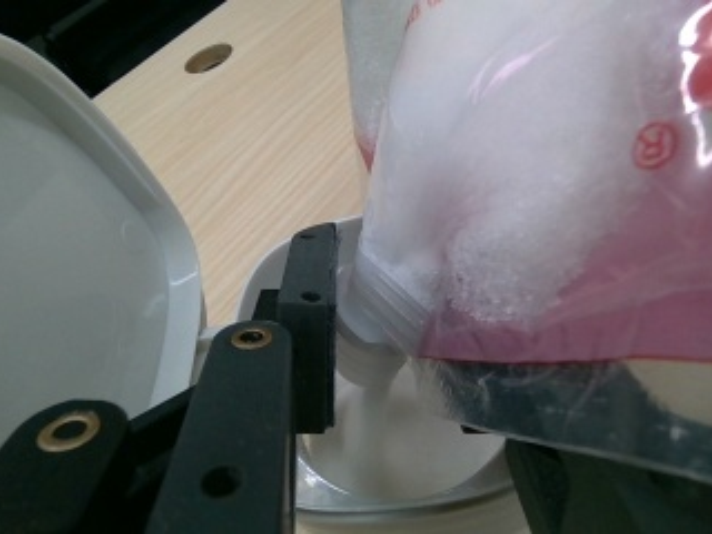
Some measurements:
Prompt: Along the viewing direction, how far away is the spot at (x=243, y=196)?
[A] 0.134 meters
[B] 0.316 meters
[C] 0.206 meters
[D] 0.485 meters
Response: B

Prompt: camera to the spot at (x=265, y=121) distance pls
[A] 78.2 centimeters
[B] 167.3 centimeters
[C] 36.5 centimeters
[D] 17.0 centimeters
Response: C

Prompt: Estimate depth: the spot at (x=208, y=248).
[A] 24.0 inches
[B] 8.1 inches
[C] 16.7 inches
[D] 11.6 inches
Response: D

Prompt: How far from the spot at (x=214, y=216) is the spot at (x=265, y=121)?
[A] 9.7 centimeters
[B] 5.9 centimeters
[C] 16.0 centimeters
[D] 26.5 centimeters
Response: A

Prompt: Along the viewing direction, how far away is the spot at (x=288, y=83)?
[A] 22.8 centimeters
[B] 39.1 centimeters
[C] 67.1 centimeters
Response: B

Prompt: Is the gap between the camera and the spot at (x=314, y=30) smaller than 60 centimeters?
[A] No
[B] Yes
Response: B

